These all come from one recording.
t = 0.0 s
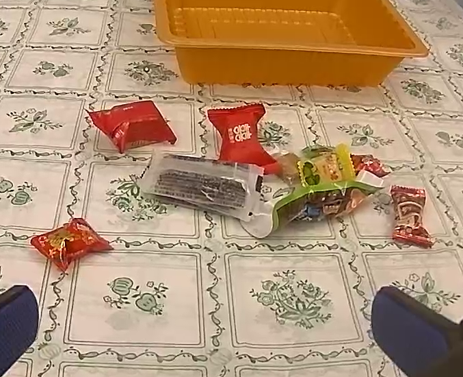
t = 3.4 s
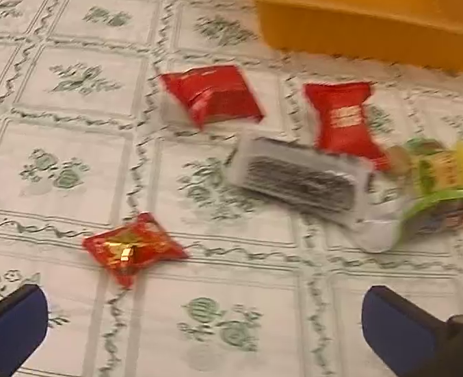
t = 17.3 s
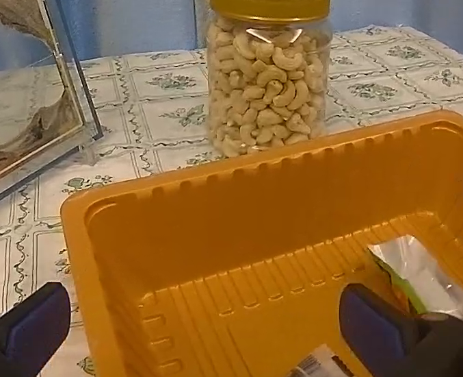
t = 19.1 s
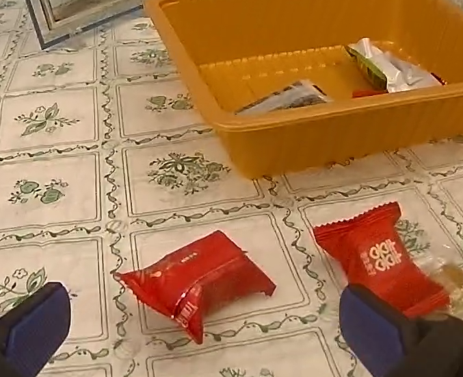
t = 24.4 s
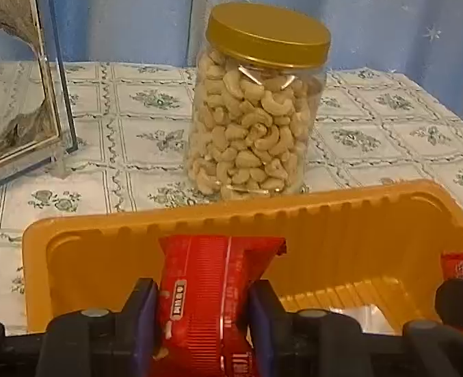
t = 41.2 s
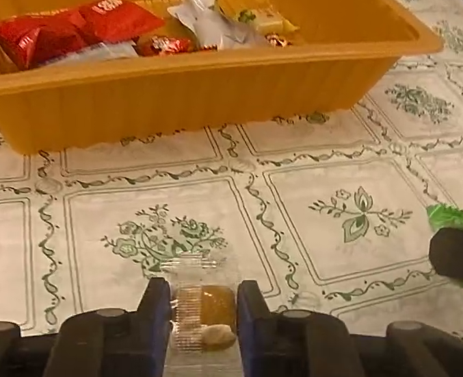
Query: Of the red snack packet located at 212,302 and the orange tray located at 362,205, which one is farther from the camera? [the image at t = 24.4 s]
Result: the orange tray
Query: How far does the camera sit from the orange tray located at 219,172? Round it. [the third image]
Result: 28 cm
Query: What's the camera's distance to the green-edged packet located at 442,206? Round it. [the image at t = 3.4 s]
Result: 28 cm
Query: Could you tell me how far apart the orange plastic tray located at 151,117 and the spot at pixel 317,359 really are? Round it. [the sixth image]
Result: 19 cm
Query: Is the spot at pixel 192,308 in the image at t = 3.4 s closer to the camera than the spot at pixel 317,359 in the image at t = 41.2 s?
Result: no
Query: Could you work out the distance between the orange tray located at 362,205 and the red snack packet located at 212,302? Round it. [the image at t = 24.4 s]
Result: 19 cm
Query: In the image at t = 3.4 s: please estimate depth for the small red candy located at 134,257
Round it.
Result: 25 cm
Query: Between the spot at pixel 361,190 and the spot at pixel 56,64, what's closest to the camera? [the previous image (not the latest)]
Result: the spot at pixel 361,190
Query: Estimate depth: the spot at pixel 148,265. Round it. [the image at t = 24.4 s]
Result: 28 cm
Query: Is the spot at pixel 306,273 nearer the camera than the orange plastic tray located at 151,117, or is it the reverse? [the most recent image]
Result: the spot at pixel 306,273
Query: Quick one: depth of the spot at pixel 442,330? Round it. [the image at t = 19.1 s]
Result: 9 cm
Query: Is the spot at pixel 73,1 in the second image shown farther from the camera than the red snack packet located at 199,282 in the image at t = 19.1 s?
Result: yes
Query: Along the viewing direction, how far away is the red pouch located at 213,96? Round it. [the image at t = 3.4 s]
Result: 31 cm
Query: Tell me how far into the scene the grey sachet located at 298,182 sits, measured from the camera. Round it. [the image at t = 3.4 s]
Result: 29 cm
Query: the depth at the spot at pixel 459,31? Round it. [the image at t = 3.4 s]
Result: 37 cm
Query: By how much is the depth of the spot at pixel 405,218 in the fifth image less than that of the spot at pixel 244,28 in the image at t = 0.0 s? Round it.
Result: 25 cm
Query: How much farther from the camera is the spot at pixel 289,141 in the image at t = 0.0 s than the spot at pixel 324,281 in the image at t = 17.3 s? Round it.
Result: 14 cm
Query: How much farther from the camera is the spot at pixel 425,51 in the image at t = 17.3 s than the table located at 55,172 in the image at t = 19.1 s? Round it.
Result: 28 cm
